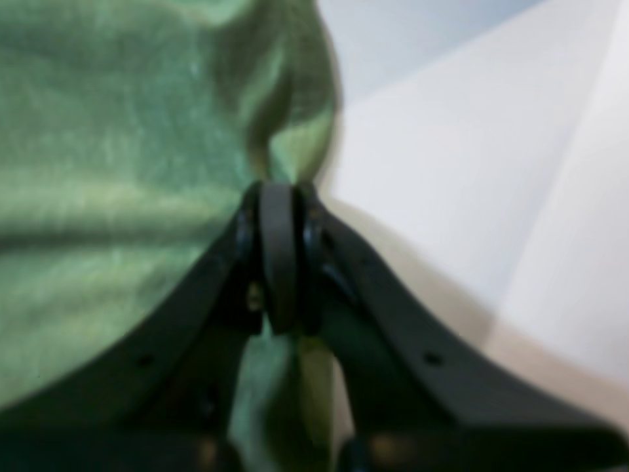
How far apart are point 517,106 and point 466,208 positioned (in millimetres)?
38

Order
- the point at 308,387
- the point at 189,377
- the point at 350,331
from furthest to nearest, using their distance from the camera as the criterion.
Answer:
the point at 308,387, the point at 350,331, the point at 189,377

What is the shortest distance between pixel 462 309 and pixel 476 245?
2.1cm

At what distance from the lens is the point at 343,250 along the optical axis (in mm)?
88

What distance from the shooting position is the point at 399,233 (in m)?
0.116

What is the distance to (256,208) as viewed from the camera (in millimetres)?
99

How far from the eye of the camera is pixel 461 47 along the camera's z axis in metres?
0.120

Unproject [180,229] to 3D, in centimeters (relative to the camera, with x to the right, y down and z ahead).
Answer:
(-4.2, -0.2, 11.1)

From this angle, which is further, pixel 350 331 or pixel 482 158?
pixel 482 158

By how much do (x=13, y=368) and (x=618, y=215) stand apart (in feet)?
0.666

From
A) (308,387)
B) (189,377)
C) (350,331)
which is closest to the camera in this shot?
(189,377)

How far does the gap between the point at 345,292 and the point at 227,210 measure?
50 mm

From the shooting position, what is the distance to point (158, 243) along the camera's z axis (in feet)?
0.366

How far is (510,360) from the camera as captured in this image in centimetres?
11.9

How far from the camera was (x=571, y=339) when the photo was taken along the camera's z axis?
0.398 ft

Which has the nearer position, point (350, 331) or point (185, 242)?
point (350, 331)

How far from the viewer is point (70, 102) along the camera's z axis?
116 mm

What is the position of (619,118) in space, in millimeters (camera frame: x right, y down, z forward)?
(102, -39, 125)

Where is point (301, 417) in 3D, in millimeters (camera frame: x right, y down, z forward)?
(-4, 53, 105)

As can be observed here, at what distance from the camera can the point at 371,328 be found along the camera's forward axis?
0.228 feet

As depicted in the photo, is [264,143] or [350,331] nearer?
[350,331]

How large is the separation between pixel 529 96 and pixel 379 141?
53mm

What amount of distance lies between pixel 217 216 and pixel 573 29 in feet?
0.438
